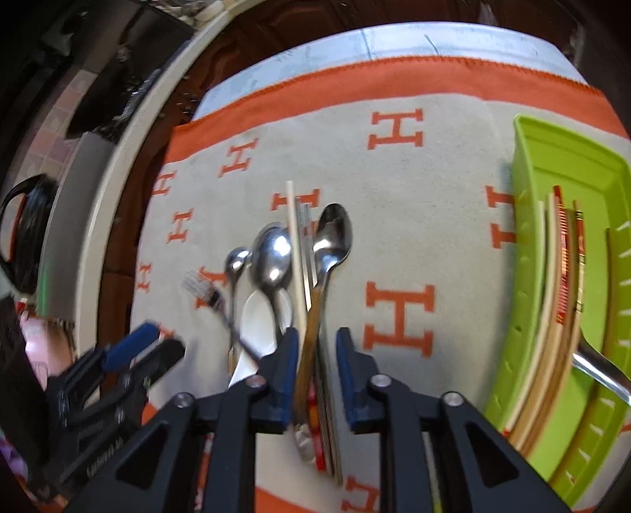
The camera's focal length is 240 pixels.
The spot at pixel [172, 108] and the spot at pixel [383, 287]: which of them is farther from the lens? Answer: the spot at pixel [172, 108]
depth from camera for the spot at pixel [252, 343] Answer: ~17.1 cm
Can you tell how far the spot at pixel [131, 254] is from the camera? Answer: ~34.2 cm
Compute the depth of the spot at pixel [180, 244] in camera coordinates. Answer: ~25.3 cm
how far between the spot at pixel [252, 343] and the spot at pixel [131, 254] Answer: ~34.3 cm
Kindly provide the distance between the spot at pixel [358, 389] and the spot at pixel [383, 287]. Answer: ~8.4 cm
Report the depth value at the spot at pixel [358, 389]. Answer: ~7.3 cm
